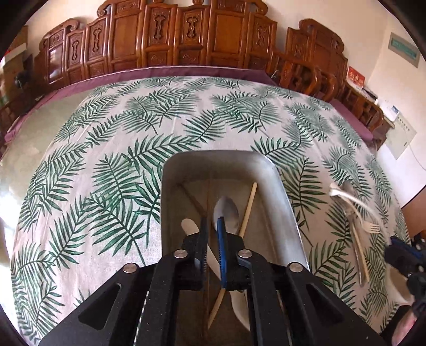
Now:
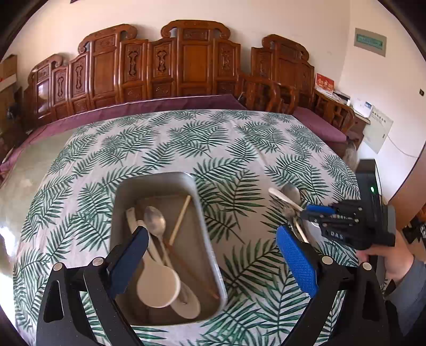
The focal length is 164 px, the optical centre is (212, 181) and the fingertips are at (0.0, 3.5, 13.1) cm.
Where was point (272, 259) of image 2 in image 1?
[334, 264]
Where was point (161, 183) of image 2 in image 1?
[225, 162]
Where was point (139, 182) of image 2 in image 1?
[196, 158]
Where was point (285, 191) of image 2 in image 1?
[346, 189]
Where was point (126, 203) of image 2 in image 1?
[172, 186]
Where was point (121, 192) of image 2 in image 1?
[169, 170]
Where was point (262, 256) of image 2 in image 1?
[326, 260]
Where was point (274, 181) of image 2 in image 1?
[331, 175]
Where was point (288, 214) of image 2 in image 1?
[349, 216]
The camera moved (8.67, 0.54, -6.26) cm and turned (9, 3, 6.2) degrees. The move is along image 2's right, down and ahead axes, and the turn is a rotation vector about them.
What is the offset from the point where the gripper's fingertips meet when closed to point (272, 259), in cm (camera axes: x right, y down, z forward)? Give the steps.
Match in image 1: (334, 264)
Lens distortion: too large to triangulate
Depth by eye ~ 21.3 cm
Right of the camera ~ 8.9 cm
Down from the camera ~ 11.7 cm
Offset = (right, down, depth) - fingertips = (8.9, 11.7, 21.3) - (0.0, 3.5, 13.1) = (8.9, 8.2, 8.2) cm
Would closing now pinch that exact spot? no
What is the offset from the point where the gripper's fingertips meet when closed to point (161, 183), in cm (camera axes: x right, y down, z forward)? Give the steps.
Match in image 1: (225, 162)
Lens distortion: small
Corrected for the turn = (225, 162) rotated by (-9, -3, -6.2) degrees = (216, 187)
Shift in x = 216 - 161 = 55 px
Pixels from centre = 216 - 212 = 4 px
Depth = (focal length * move right - pixels from centre * move ahead) / shift = (164 * 8.67 - 4 * (-6.26)) / 55 = (1421.88 - (-25.04)) / 55 = 1446.92 / 55 = 26.3 cm
Right of the camera ~ -8.5 cm
Down from the camera ~ 0.3 cm
Offset = (right, down, depth) - fingertips = (-8.5, 0.3, 26.3) - (0.0, 3.5, 13.1) = (-8.5, -3.2, 13.2) cm
Would closing now pinch that exact spot? no
